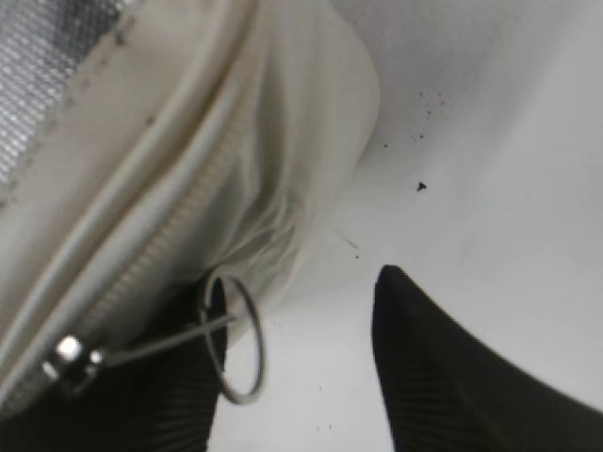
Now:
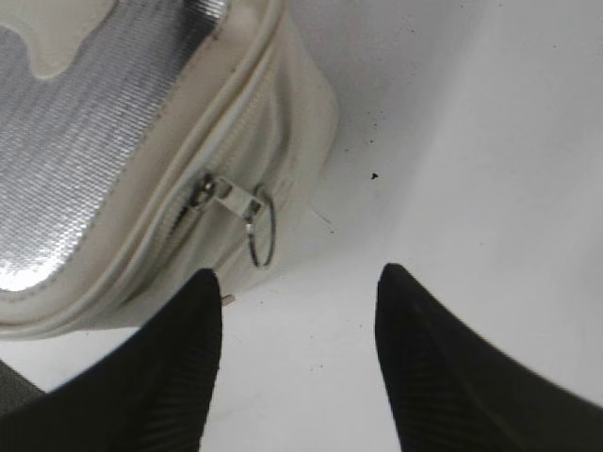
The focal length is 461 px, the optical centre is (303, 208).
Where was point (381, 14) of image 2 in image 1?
out of view
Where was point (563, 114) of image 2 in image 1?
out of view
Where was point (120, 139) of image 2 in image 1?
out of view
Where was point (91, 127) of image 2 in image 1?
out of view
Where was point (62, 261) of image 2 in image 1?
out of view
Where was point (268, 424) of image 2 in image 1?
out of view
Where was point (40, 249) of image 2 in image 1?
out of view
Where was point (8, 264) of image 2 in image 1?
out of view
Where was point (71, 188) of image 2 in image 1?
out of view
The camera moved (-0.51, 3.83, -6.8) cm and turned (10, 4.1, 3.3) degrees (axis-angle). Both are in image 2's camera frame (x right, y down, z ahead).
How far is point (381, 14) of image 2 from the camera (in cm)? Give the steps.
Same point in image 1: out of view, so can't triangulate
Depth ≈ 25.5 cm
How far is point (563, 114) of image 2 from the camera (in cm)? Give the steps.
Same point in image 1: out of view, so can't triangulate
Depth ≈ 23.0 cm
